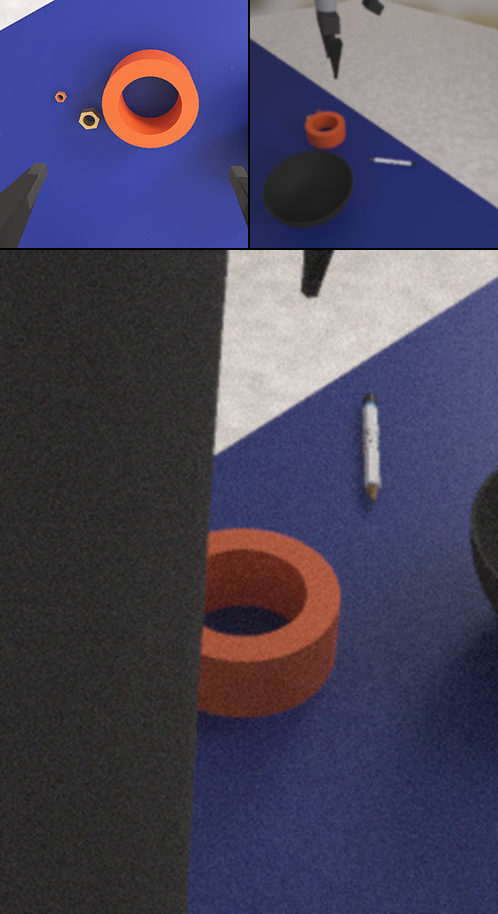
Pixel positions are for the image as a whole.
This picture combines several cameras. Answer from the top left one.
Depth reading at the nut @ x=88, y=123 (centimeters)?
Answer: 39.1
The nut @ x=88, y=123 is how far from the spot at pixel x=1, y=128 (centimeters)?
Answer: 13.3
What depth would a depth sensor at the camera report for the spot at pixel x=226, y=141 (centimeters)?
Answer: 39.1
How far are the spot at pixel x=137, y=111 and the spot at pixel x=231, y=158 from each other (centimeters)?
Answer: 15.9
